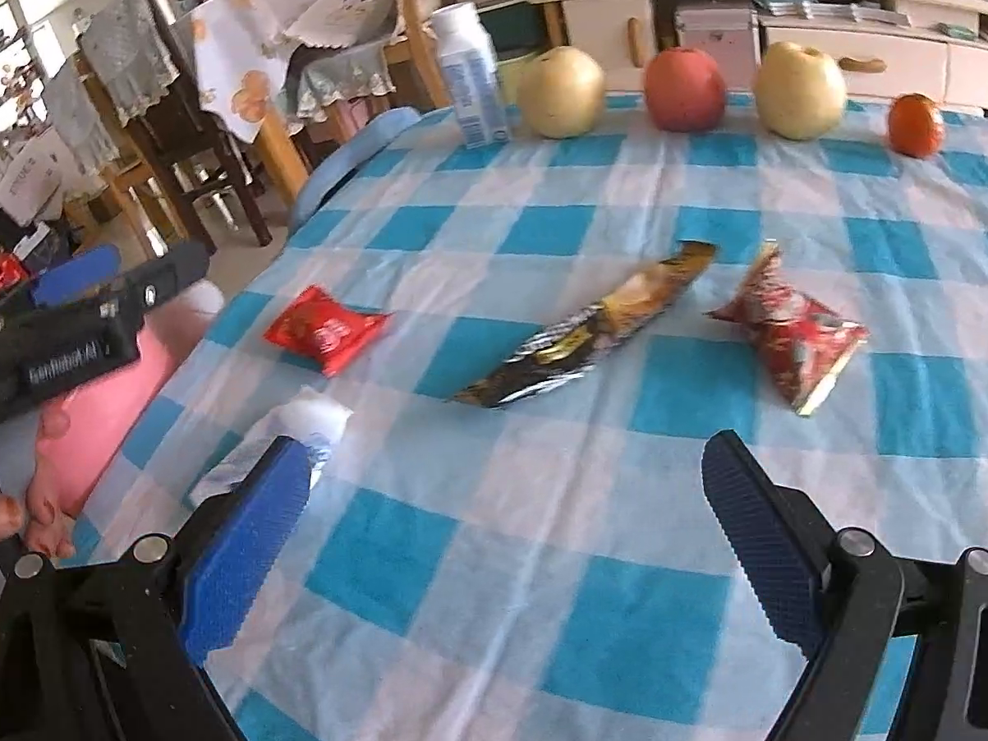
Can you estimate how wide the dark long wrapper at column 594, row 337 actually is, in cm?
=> It measures about 2.4 cm.
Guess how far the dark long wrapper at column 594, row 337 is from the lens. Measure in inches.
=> It's roughly 9.5 in from the lens.
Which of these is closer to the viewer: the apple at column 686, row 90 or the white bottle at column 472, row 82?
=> The apple is nearer the lens.
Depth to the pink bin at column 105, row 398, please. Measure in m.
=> Estimated at 0.272 m.
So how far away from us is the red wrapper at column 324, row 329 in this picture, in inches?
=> It's about 10.9 in away.
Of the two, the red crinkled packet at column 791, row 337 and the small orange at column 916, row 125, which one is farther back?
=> The small orange, by depth.
